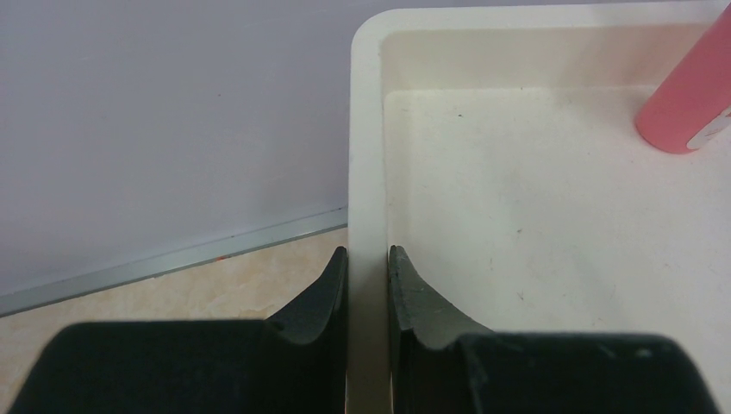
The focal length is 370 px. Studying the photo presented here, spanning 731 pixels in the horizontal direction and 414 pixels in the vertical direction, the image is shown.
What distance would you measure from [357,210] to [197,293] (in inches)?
12.98

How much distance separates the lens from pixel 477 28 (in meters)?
0.173

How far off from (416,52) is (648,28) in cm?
10.7

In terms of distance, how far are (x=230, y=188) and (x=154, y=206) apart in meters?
0.075

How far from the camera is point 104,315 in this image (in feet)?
1.278

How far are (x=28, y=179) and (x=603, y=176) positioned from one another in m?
0.405

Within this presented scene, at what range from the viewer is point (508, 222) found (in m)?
0.168

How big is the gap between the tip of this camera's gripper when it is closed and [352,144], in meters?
0.045

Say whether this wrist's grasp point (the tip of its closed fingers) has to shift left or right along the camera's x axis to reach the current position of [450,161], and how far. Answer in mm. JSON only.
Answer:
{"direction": "right", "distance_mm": 38}

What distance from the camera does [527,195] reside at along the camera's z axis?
0.174m

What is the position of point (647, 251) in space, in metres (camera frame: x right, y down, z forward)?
(0.121, 0.019, 0.162)

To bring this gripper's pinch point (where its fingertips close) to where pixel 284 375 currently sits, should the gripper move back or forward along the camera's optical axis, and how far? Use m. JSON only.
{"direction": "back", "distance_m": 0.108}

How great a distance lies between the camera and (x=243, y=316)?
0.385 m

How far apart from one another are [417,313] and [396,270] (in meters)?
0.033

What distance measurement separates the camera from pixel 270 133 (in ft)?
1.084

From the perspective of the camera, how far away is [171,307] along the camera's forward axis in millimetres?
391

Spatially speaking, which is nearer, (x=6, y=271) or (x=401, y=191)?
(x=401, y=191)

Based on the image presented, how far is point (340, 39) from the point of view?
272 millimetres

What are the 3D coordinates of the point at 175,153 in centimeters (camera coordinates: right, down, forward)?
(-16.8, -4.6, 31.8)

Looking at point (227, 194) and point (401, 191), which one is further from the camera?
point (227, 194)

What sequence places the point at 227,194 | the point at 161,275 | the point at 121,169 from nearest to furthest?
the point at 121,169, the point at 227,194, the point at 161,275

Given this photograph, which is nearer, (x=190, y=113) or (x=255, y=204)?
(x=190, y=113)

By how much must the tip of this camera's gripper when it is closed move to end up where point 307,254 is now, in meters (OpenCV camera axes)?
(-0.072, 0.033, 0.268)

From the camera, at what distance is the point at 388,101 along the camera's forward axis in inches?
7.78

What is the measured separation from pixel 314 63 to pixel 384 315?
0.221 m

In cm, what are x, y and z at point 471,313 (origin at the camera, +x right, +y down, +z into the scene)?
(4.1, 4.3, 15.2)

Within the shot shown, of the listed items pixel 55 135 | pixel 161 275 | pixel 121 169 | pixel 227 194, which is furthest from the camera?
pixel 161 275
